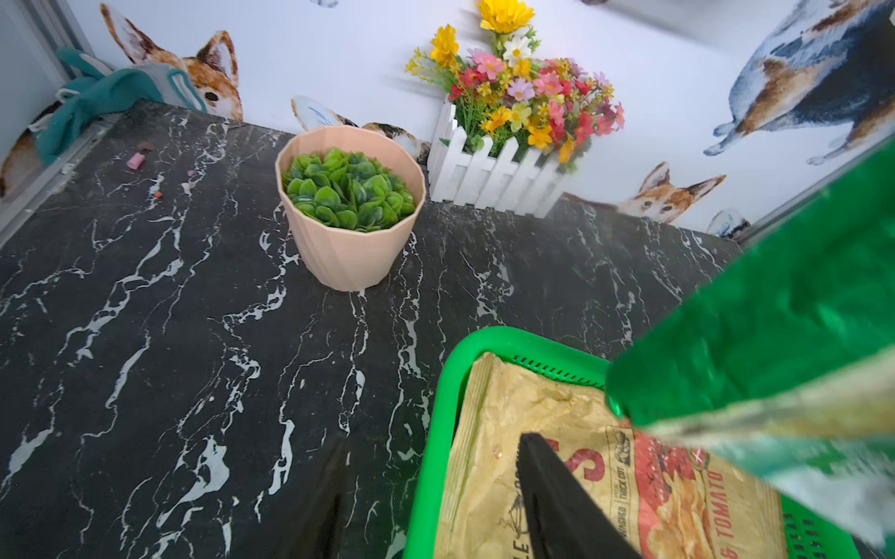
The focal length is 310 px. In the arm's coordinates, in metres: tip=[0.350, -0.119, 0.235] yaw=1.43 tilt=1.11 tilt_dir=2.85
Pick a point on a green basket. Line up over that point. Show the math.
Green basket: at (523, 344)
Going straight down, the gripper lands at: (364, 489)
Error right in the image: about 0.117 m
Error up in the image: about 0.099 m
Image right, in the arm's axes = (cos(yaw), sin(yaw)) = (cos(1.43), sin(1.43)) = (0.140, 0.990)
Image up, in the arm's axes = (-sin(yaw), cos(yaw)) = (-0.990, 0.140)
Move = error right * image right + error up * image up = 0.117 * (0.140, 0.990) + 0.099 * (-0.990, 0.140) = (-0.082, 0.130) m
Goal = tip + move = (0.350, -0.119) + (-0.082, 0.130) = (0.268, 0.011) m
Distance to move = sqrt((-0.082)^2 + 0.130^2) = 0.154 m
Already lined up (within 0.02 m)? 0.154 >= 0.02, so no
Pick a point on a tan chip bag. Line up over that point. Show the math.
Tan chip bag: at (688, 509)
Going straight down, the gripper lands at: (364, 489)
Error right in the image: about 0.251 m
Error up in the image: about -0.014 m
Image right, in the arm's axes = (cos(yaw), sin(yaw)) = (cos(1.43), sin(1.43)) = (0.140, 0.990)
Image up, in the arm's axes = (-sin(yaw), cos(yaw)) = (-0.990, 0.140)
Move = error right * image right + error up * image up = 0.251 * (0.140, 0.990) + (-0.014) * (-0.990, 0.140) = (0.049, 0.247) m
Goal = tip + move = (0.350, -0.119) + (0.049, 0.247) = (0.399, 0.128) m
Distance to move = sqrt(0.049^2 + 0.247^2) = 0.252 m
Already lined up (within 0.02 m)? 0.252 >= 0.02, so no
